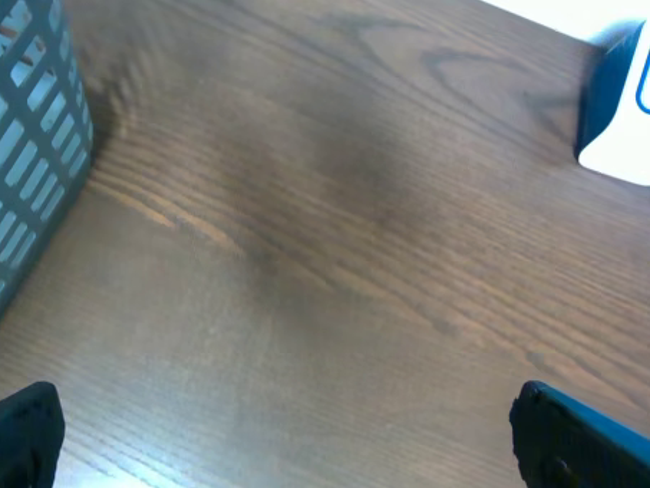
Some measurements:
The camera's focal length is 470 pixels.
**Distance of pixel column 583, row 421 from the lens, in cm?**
7.6 centimeters from the camera.

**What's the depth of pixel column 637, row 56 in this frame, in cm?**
41.1 centimeters from the camera.

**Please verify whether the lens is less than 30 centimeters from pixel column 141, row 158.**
no

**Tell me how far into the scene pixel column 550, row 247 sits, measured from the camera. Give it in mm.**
Around 432 millimeters.

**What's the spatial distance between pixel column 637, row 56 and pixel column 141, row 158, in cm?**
Around 42.5 centimeters, point to point.

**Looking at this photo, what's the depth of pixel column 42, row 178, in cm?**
Roughly 27.0 centimeters.

